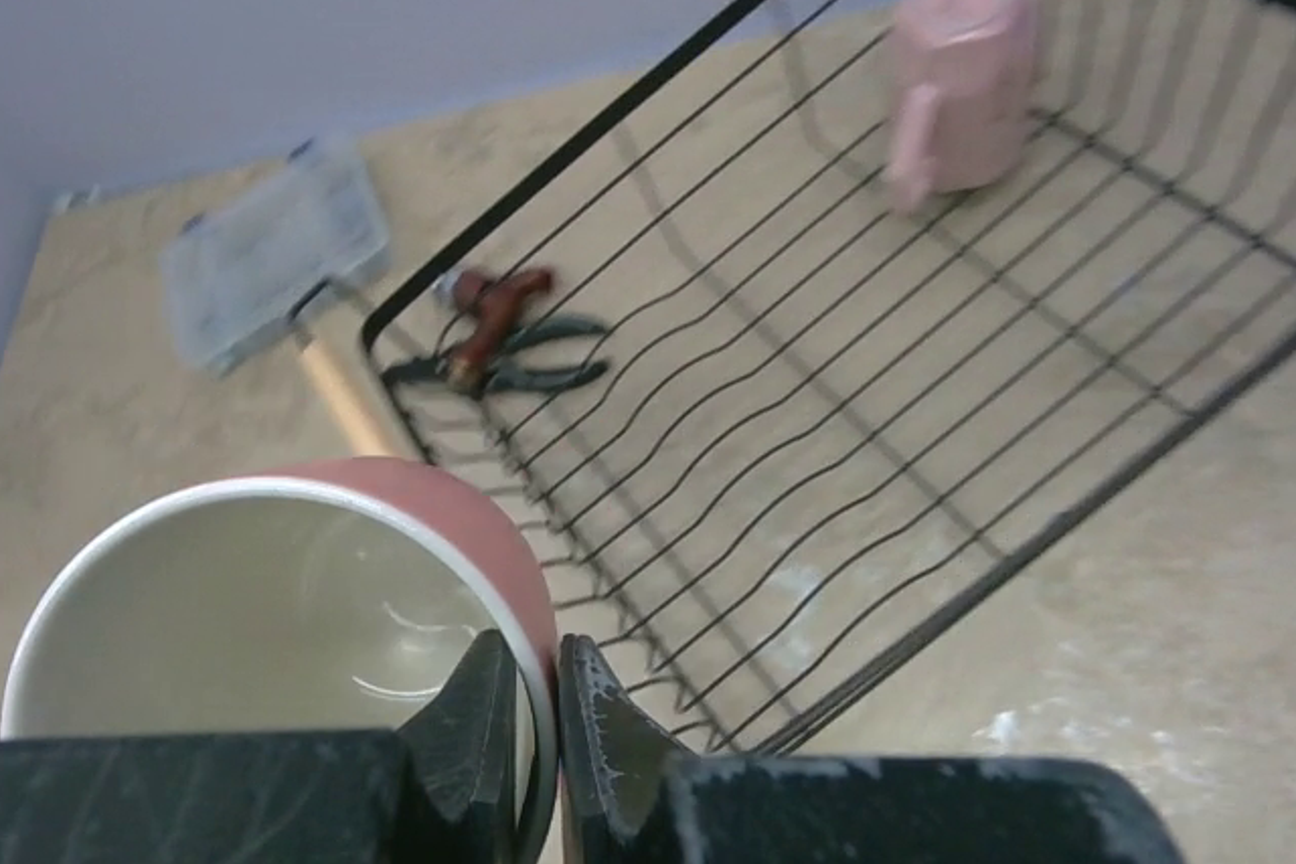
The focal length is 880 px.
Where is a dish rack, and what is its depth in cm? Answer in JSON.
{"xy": [900, 385], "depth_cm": 51.3}
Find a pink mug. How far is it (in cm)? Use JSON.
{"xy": [964, 31], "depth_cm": 44.1}
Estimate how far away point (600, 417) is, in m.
0.588
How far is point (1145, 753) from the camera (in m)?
0.413
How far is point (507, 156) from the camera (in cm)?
71.2
